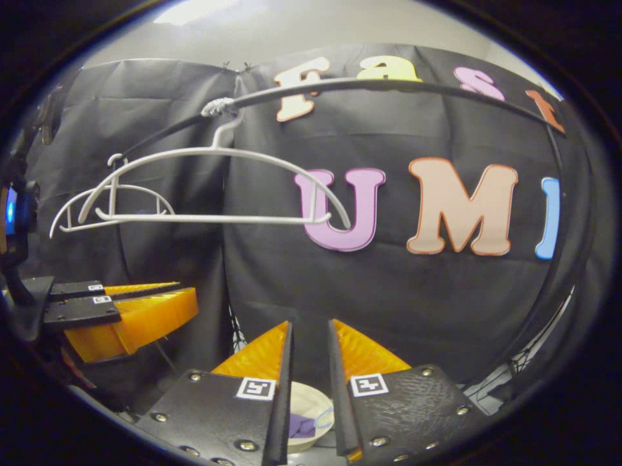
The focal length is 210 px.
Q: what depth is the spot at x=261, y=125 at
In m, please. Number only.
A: 0.700
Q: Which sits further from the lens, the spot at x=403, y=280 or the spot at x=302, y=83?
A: spot at x=403, y=280
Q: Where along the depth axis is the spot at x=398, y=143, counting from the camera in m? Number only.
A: 0.503
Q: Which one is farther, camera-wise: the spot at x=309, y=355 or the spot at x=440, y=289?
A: spot at x=309, y=355
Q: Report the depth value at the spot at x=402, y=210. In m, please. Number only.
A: 0.540
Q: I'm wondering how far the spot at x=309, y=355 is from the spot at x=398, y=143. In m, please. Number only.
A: 0.946
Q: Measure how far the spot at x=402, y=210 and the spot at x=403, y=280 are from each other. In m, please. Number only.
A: 0.241
